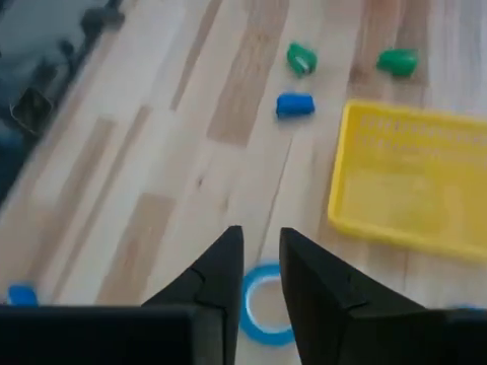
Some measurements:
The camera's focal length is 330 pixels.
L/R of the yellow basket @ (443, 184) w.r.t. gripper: right
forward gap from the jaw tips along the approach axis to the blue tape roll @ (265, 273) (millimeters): 137
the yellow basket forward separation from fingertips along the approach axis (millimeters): 187
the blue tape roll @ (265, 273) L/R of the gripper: right
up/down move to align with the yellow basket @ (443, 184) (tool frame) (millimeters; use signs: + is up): -50
